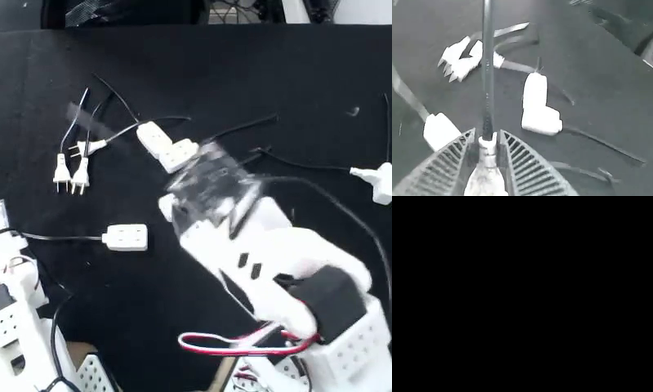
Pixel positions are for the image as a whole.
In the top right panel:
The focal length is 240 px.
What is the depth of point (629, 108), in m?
0.379
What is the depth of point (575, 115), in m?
0.355
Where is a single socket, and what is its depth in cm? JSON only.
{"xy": [440, 130], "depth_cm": 29.0}
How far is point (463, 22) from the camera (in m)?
0.383
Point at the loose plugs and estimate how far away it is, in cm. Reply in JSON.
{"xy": [458, 59], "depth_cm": 35.0}
